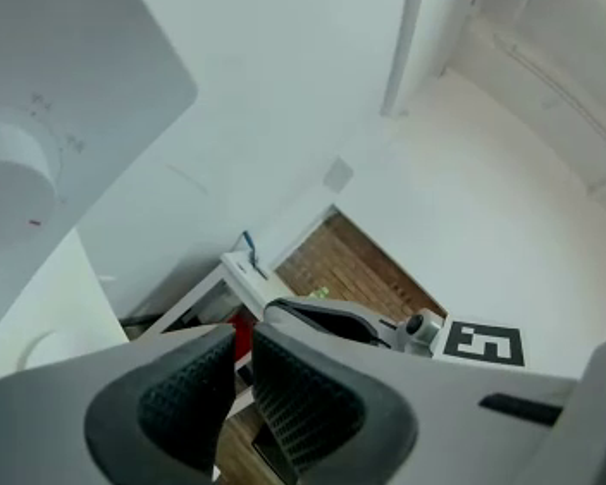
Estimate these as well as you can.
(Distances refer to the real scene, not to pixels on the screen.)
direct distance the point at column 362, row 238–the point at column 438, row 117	1.15 m
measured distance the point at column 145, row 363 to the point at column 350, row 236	2.00 m
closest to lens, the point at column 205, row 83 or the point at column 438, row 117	the point at column 205, row 83
